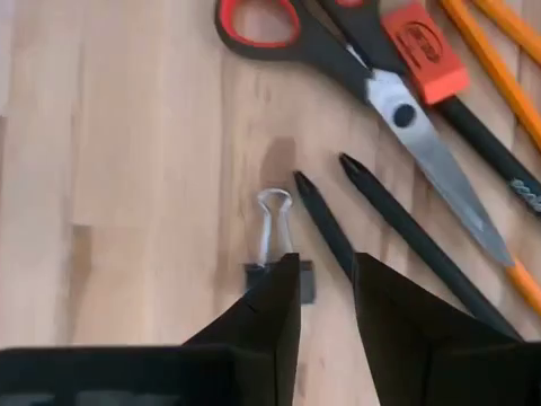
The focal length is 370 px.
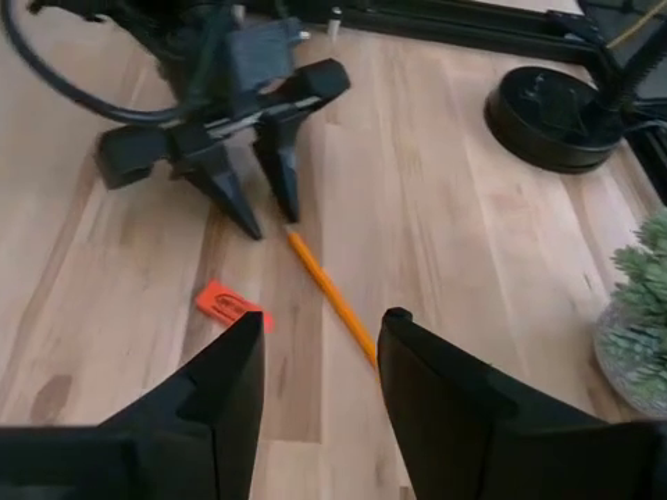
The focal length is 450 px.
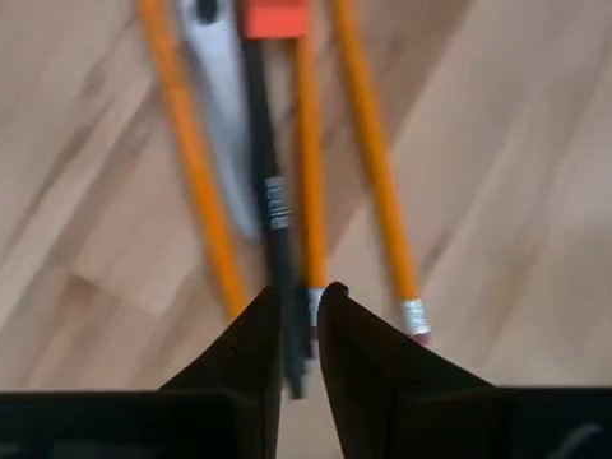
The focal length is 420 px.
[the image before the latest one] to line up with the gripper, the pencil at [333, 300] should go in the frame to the left.
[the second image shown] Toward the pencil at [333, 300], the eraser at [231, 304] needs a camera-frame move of 7 cm to the right, 0 cm up and 2 cm forward.
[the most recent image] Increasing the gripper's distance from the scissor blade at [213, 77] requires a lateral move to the right.
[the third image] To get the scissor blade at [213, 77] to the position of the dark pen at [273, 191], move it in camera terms 2 cm to the right, 4 cm down and 0 cm forward.
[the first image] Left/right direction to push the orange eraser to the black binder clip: left.
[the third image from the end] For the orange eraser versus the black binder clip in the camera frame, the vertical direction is up.
